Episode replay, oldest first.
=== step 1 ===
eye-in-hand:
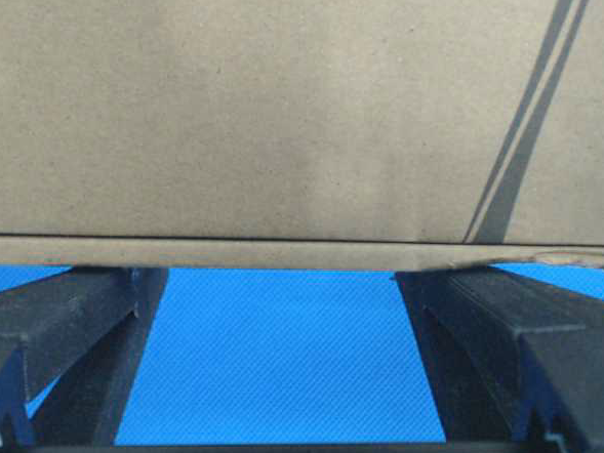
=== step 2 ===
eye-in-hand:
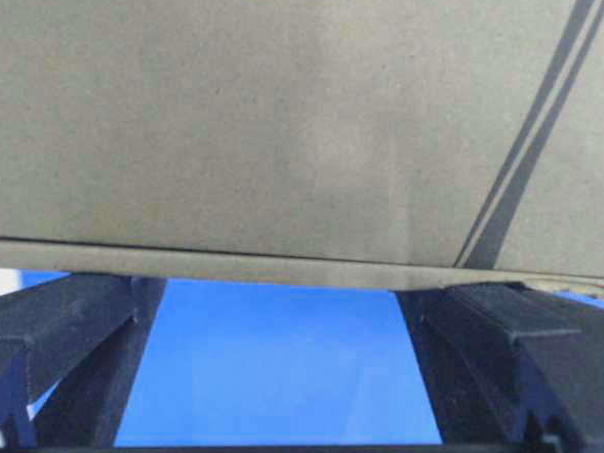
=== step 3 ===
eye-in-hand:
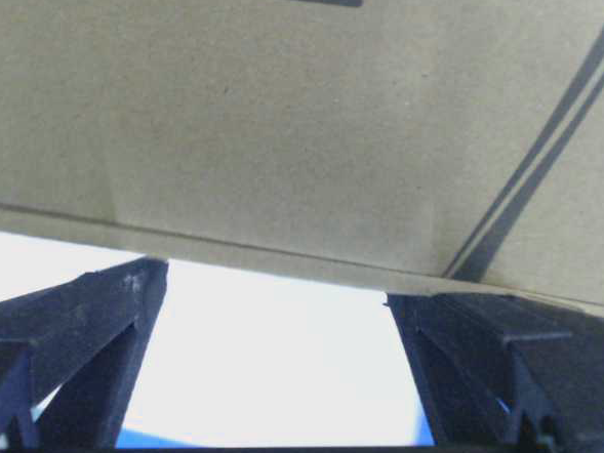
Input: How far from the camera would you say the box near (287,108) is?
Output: Close to 11.3 centimeters.
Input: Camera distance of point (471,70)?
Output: The depth is 11.0 centimeters.
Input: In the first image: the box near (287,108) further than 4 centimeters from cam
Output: yes
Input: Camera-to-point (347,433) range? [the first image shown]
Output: 19.2 centimeters or so.
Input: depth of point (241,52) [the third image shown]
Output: Close to 11.0 centimeters.
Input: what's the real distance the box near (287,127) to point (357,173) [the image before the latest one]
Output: Approximately 1.5 centimeters.
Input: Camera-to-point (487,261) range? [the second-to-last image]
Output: 12.2 centimeters.
